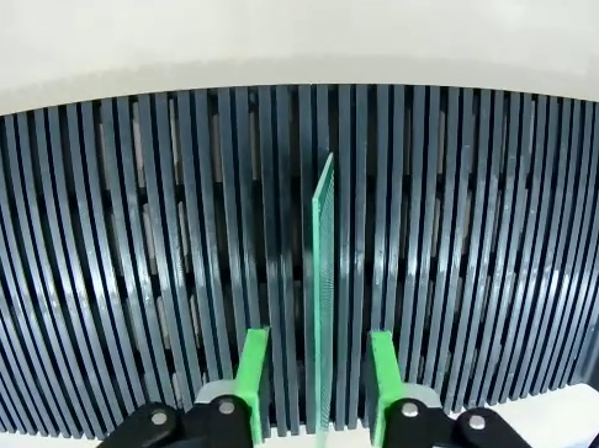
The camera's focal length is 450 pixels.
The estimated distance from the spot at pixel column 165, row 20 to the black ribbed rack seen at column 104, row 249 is ten centimetres.
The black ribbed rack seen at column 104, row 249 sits eighteen centimetres from the camera.
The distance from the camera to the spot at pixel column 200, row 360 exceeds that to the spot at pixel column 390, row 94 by three centimetres.
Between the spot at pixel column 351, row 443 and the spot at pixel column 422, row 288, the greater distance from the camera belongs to the spot at pixel column 351, row 443.
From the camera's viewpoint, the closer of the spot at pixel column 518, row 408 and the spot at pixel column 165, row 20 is the spot at pixel column 165, row 20.
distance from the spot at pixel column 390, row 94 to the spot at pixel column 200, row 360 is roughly fifteen centimetres
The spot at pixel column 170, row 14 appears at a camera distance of seventeen centimetres.
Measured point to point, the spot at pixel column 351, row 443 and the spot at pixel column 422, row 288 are twelve centimetres apart.
